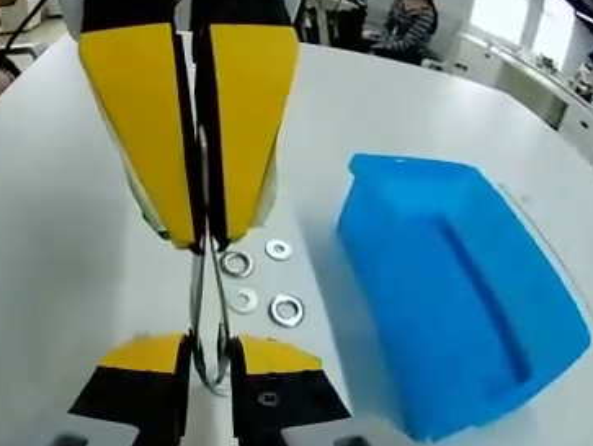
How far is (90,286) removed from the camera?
0.498 ft

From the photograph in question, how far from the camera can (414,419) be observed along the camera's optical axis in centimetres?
14.1

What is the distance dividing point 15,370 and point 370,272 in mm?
189

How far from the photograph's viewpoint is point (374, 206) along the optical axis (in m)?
0.188

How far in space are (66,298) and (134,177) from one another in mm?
129

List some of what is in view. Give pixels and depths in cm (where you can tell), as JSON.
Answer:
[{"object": "blue container", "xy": [394, 219], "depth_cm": 17.2}, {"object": "thin metal tweezers", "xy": [206, 307]}]

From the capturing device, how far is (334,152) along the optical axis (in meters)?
0.314

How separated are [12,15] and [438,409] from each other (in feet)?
14.253

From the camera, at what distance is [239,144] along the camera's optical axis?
0.063 meters

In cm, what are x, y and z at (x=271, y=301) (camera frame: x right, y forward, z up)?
(-1.2, 18.0, -4.2)

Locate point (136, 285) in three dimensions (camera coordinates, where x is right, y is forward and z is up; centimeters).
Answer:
(-8.0, 16.2, -3.4)

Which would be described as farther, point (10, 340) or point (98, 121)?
point (98, 121)

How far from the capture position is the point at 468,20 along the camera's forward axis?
3.342 metres

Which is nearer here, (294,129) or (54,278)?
(54,278)

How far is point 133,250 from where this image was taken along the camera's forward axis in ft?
0.582

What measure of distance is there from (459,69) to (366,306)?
3565 millimetres

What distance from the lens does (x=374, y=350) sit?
17.4 cm

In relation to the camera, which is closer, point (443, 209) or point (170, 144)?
point (170, 144)
